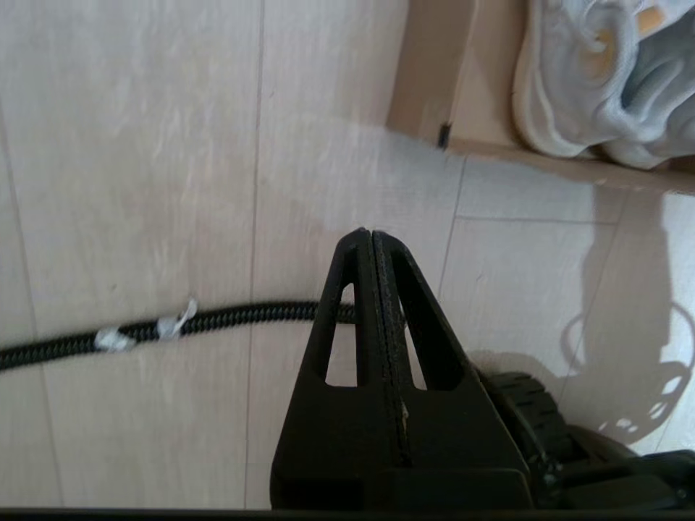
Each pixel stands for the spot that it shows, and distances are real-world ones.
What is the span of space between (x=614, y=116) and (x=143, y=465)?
1.922 ft

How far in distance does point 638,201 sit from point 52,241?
624mm

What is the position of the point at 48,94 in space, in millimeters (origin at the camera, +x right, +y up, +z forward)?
(-244, 136, 371)

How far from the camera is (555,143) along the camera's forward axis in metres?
0.42

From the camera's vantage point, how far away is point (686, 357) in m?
0.66

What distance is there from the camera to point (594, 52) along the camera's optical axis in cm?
35.6

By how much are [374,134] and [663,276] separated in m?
0.43

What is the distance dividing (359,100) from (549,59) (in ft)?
0.53

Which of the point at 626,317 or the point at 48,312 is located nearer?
the point at 48,312

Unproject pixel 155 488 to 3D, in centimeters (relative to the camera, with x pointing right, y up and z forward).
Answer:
(-22.7, -27.0, 53.8)

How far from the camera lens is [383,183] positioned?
1.531 ft

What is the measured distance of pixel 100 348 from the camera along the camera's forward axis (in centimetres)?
44.9

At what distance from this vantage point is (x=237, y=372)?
50.8 cm

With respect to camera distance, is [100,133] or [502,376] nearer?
[100,133]

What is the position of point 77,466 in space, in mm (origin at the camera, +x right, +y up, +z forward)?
(-304, -231, 506)

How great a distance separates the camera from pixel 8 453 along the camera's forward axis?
48.3 centimetres

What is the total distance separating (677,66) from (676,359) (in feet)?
1.48

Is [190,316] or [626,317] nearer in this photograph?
[190,316]

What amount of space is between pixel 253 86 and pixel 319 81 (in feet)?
0.19

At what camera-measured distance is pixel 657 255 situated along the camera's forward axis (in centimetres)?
58.6

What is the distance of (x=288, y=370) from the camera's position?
0.52 meters
